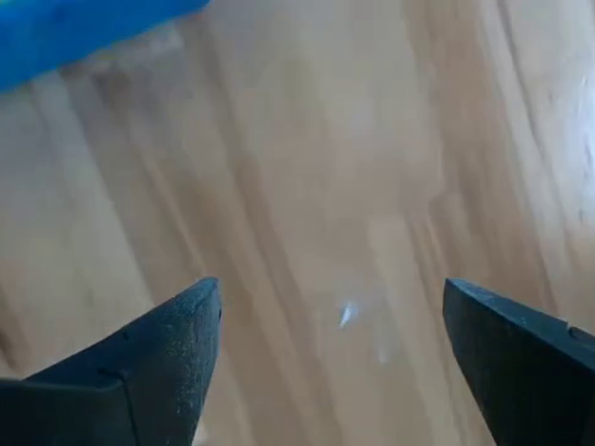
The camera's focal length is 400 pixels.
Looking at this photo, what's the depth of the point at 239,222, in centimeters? 15.7 centimeters
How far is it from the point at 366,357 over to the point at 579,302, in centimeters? 10.8 centimeters
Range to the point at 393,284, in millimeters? 170 millimeters
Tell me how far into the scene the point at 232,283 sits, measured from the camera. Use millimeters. 157 millimeters
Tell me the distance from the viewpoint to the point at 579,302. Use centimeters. 18.8 centimeters
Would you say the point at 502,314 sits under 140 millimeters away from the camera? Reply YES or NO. YES
